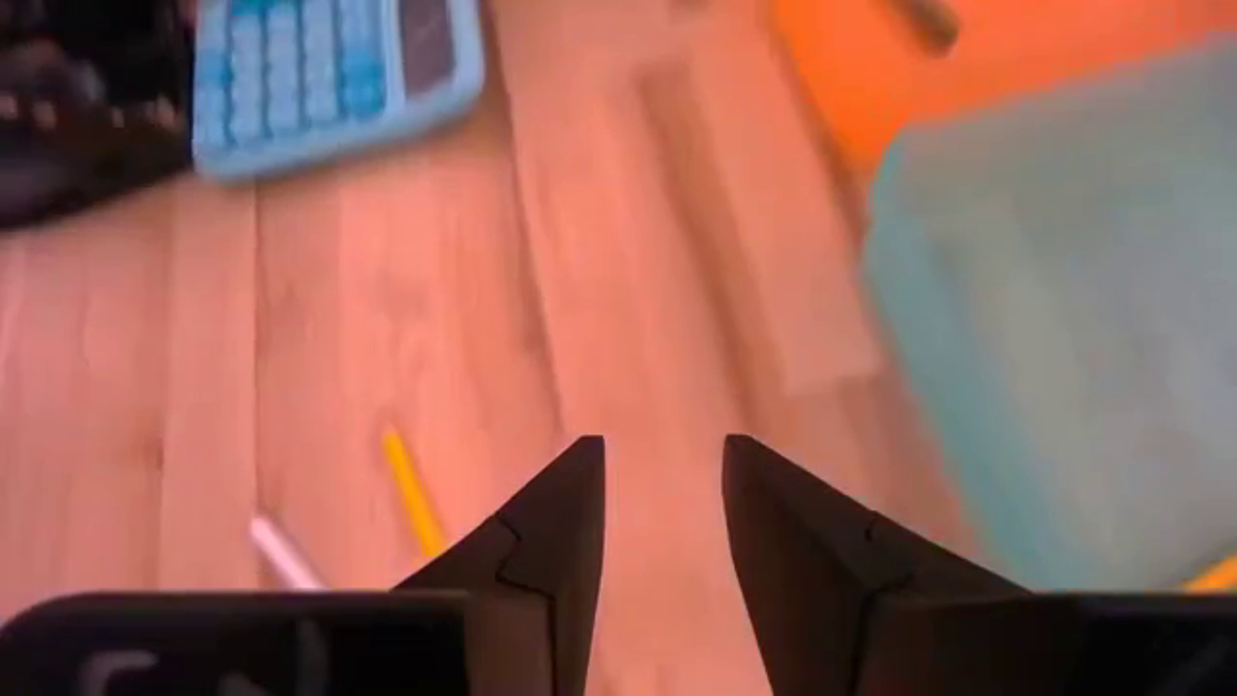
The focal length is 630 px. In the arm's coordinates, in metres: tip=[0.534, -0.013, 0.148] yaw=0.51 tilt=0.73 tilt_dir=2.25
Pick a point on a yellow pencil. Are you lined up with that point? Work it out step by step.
Yellow pencil: pixel (412, 492)
Spot straight below the gripper: (700, 529)
Gap right in the image ≈ -0.121 m
Gap up in the image ≈ 0.016 m
Image right, in the arm's axes = (cos(yaw), sin(yaw)) = (cos(0.51), sin(0.51)) = (0.873, 0.488)
Image up, in the arm's axes = (-sin(yaw), cos(yaw)) = (-0.488, 0.873)
Move = gap right · image right + gap up · image up = -0.121 · (0.873, 0.488) + 0.016 · (-0.488, 0.873) = (-0.113, -0.045) m
Goal = tip + move = (0.534, -0.013) + (-0.113, -0.045) = (0.421, -0.058) m
Distance to move = √((-0.113)² + (-0.045)²) = 0.122 m
Lined up (within 0.02 m)? 0.122 ≥ 0.02, so no
